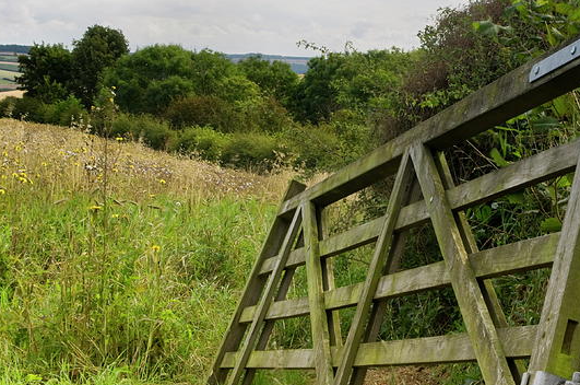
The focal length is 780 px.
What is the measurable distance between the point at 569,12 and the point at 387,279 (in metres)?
1.44

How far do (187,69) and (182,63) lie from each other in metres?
0.55

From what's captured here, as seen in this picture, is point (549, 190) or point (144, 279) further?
point (144, 279)

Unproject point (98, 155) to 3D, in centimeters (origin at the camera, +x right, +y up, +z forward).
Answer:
(-259, 49, 1090)

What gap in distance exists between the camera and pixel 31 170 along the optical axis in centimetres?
963

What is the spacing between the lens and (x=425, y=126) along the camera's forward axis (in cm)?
368

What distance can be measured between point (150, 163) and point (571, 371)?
1081 cm

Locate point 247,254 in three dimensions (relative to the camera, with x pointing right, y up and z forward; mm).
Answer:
(-445, -651, 8274)

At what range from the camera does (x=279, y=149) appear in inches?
758

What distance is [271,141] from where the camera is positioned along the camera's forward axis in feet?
76.8

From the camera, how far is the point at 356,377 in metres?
3.85

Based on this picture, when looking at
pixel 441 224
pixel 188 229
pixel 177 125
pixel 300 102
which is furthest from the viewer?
pixel 300 102

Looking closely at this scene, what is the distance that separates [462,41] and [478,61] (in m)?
0.44

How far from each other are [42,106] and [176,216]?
37489 millimetres

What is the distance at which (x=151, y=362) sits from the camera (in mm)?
5944

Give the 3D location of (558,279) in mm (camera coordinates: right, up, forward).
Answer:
(845, -272, 2408)

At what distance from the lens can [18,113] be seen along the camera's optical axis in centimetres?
3788

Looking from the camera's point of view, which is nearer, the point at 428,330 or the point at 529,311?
the point at 529,311

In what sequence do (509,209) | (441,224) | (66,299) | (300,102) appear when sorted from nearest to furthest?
(441,224) → (509,209) → (66,299) → (300,102)

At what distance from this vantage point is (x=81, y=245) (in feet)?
23.4

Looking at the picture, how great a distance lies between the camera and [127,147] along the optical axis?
51.9ft

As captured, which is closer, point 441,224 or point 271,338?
point 441,224

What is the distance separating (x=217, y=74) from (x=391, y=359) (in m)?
52.4
